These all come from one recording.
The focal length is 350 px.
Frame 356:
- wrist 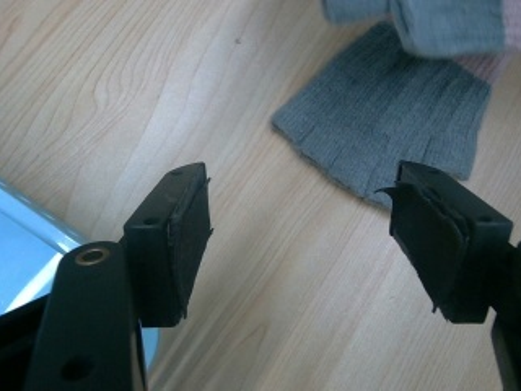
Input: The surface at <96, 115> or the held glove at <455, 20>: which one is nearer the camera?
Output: The held glove at <455, 20>.
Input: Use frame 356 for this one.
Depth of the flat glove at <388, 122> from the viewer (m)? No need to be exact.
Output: Around 0.22 meters.
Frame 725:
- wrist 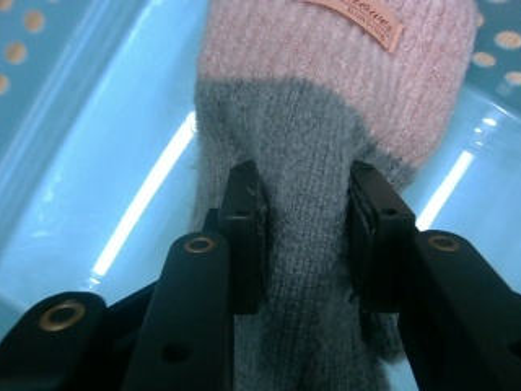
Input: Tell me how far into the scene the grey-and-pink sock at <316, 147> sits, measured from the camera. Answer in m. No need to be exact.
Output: Around 0.09 meters.
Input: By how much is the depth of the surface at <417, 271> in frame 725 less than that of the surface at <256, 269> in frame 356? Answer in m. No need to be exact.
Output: 0.12 meters.
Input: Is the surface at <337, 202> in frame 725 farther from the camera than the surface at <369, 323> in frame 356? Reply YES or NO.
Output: NO.
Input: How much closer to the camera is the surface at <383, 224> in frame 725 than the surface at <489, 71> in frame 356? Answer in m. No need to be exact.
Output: 0.15 meters.
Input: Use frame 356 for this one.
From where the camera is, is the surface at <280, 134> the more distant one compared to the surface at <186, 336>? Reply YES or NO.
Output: YES.
